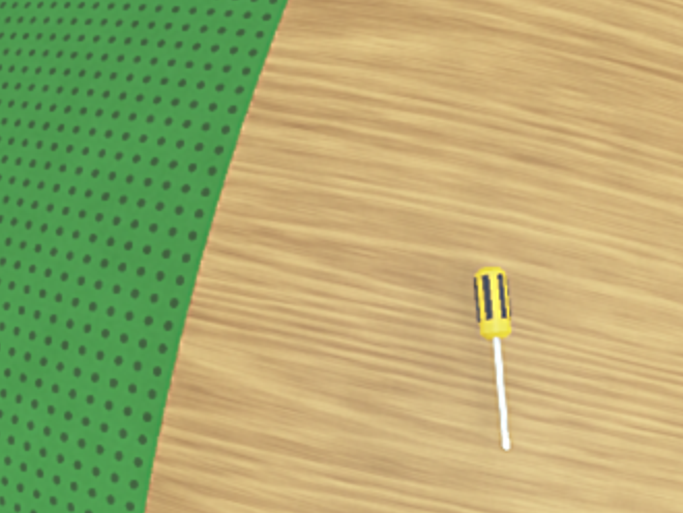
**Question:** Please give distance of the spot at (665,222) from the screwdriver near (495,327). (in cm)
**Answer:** 13.1

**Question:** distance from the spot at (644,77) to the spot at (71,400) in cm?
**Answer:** 118.3

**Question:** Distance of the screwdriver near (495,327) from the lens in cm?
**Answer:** 37.1

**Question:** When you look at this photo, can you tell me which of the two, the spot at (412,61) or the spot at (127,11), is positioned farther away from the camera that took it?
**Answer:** spot at (127,11)

